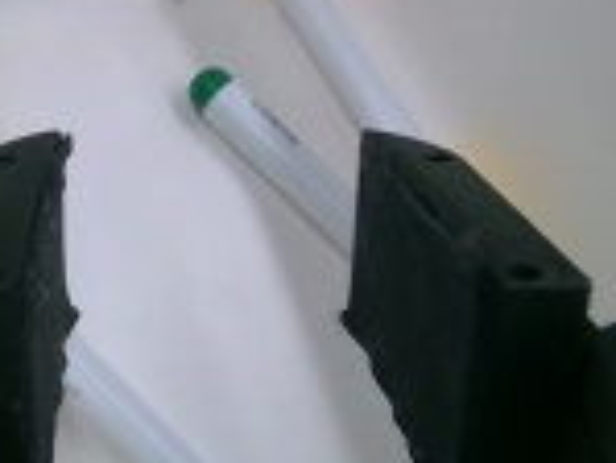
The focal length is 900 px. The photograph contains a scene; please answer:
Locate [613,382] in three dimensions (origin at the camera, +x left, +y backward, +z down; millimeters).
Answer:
(-21, -71, 11)

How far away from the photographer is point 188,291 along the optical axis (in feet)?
0.850

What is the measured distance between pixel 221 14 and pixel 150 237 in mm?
81

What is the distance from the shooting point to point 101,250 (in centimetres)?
25.7

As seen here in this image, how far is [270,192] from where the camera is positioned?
0.900 ft

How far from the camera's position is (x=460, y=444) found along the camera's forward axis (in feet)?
0.262

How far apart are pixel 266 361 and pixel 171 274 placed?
0.036 m

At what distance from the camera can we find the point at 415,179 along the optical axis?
0.091 metres

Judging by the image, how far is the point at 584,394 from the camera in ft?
0.250

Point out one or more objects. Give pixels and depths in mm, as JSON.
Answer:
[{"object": "yellow-capped marker", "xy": [336, 35], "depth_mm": 286}, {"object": "blue-capped marker", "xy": [171, 460], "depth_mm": 240}, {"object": "green-capped marker", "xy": [274, 146], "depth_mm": 275}]

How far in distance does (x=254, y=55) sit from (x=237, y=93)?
22mm

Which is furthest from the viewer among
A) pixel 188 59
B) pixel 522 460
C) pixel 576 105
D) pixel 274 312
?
pixel 188 59

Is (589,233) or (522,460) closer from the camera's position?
(522,460)

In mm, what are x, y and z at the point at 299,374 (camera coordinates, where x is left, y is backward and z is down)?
(4, -260, 39)

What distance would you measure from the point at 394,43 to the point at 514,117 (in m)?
0.049

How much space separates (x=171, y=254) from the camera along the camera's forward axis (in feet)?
0.857

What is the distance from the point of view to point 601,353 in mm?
74

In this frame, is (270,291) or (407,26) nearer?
(270,291)
